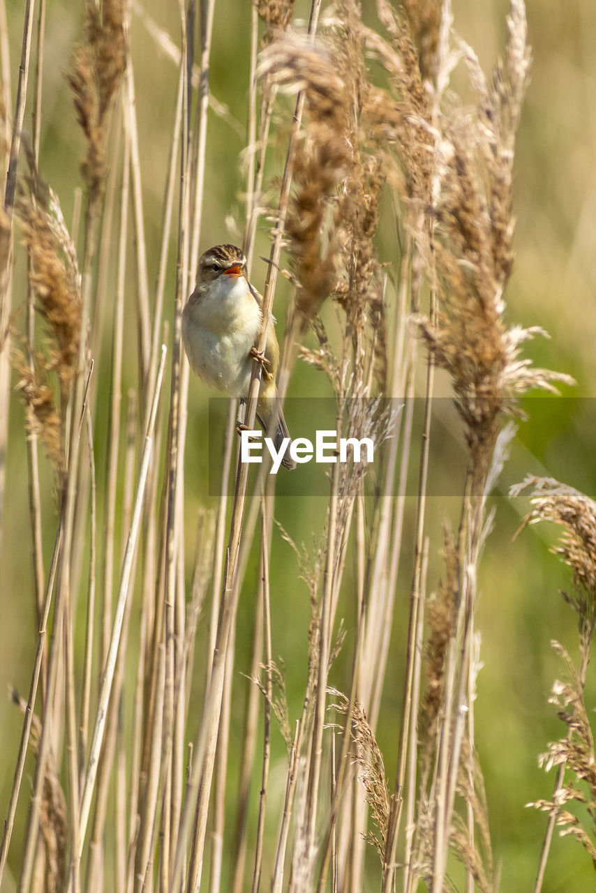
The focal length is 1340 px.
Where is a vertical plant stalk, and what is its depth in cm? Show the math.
Location: (172, 482)
Endpoints: (166, 889), (185, 19)
Size in the image = √((185 − 166)² + (889 − 19)²) = 870 px
True size ≈ 43.1 cm
Distance = focal length × true size ÷ size in the image = 1340 × 43.1 ÷ 870 = 66.4 cm
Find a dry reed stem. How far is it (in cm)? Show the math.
Location: (114, 410)
Endpoints: (104, 663), (125, 134)
Size in the image = √((125 − 104)² + (663 − 134)²) = 529 px
True size ≈ 27.9 cm
Distance = focal length × true size ÷ size in the image = 1340 × 27.9 ÷ 529 = 70.7 cm
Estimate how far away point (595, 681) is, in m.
1.043
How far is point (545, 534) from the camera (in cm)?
105.1
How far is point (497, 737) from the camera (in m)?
1.028
